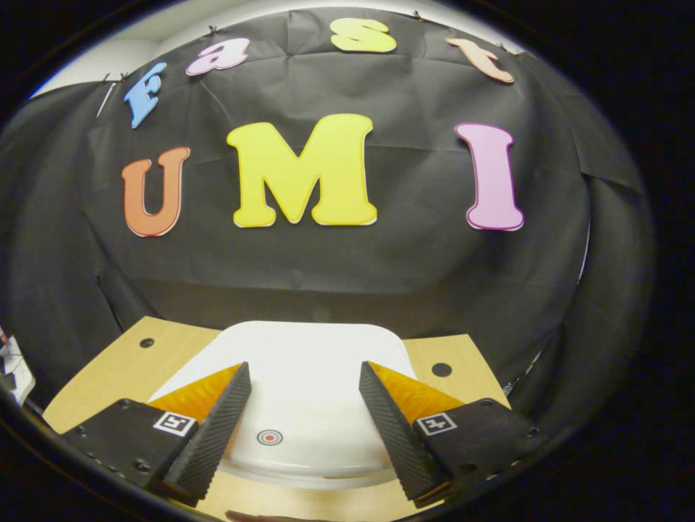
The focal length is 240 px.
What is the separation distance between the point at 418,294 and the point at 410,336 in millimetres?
173

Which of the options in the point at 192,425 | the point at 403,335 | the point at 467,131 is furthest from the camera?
the point at 403,335

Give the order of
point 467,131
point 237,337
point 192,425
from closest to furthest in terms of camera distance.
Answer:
1. point 192,425
2. point 237,337
3. point 467,131

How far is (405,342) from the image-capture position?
25.05 inches

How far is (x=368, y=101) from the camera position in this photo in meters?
0.425

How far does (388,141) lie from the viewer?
45.6cm

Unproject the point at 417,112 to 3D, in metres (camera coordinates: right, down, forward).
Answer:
(0.188, -0.401, 0.426)

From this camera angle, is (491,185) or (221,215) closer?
(491,185)

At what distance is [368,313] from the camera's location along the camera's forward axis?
1.966ft

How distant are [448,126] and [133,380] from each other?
42.53 inches

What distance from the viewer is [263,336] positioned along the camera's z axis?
0.737 ft

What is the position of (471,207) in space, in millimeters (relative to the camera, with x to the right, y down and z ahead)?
(294, -139, 470)

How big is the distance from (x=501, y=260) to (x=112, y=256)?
127.6 cm

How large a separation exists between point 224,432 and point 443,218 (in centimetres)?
54.9

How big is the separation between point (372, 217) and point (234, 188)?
1.135 feet

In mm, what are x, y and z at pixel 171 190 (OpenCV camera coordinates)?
(-482, -239, 486)

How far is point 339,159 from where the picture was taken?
1.548ft

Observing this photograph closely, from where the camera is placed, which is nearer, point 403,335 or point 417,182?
point 417,182

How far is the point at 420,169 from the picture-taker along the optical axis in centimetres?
47.1

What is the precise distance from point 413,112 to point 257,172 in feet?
1.363

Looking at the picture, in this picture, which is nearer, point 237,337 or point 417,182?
point 237,337

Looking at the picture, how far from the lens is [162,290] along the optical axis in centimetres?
57.7

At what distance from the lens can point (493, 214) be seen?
0.459 m
